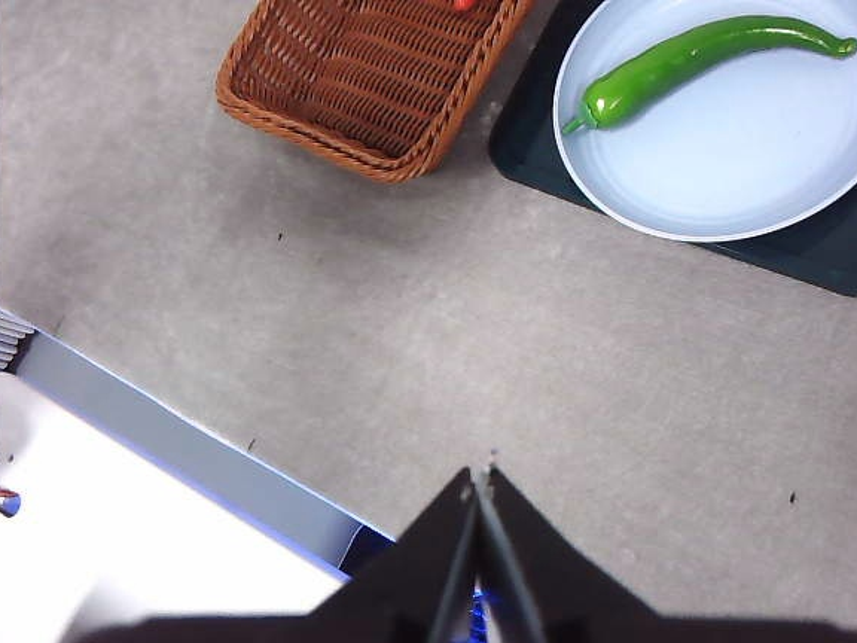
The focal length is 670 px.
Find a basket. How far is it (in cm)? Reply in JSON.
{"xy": [362, 75], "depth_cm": 51.1}
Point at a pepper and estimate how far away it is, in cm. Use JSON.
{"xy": [692, 60], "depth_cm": 41.1}
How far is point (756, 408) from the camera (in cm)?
38.0
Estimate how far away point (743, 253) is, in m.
0.398
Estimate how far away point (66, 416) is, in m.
0.575
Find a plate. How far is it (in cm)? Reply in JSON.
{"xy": [735, 164], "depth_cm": 41.0}
